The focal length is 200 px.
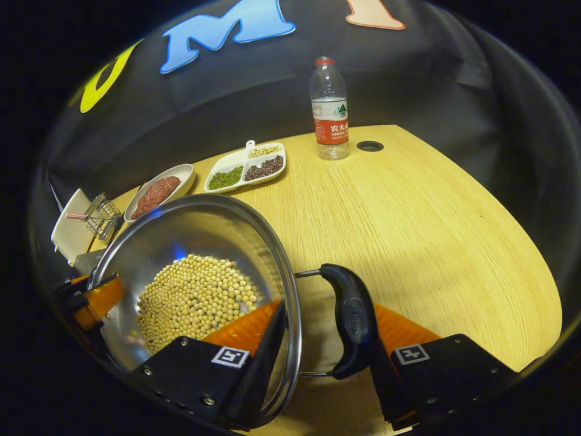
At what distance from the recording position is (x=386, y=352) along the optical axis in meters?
0.06

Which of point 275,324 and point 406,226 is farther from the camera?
point 406,226

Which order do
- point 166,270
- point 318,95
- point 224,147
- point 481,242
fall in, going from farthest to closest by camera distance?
1. point 224,147
2. point 318,95
3. point 166,270
4. point 481,242

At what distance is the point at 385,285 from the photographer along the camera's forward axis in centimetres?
14.8

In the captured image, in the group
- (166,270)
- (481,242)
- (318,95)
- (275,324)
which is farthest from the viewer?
(318,95)

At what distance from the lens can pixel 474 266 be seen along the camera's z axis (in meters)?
0.13

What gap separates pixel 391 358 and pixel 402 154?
365mm

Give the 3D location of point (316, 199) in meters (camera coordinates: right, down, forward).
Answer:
(0.034, -0.028, 0.257)

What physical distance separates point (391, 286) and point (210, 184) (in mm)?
336

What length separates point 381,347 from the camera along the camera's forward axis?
0.07 metres

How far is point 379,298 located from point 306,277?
0.233ft

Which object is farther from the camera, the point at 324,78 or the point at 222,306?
the point at 324,78

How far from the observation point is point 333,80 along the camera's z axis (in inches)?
8.93

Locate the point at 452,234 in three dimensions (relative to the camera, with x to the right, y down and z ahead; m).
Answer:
(0.182, 0.020, 0.163)

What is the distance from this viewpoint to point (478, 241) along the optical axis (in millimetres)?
142

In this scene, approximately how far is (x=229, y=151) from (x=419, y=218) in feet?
1.56

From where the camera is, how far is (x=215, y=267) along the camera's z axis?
209 millimetres

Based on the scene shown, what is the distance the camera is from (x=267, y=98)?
37.9 cm

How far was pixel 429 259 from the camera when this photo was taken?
0.15 meters

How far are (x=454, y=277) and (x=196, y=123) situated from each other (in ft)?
1.96

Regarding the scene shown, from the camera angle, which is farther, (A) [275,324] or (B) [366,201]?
(B) [366,201]

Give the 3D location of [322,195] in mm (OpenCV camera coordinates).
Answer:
(43, -34, 260)

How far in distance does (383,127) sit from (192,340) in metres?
0.57
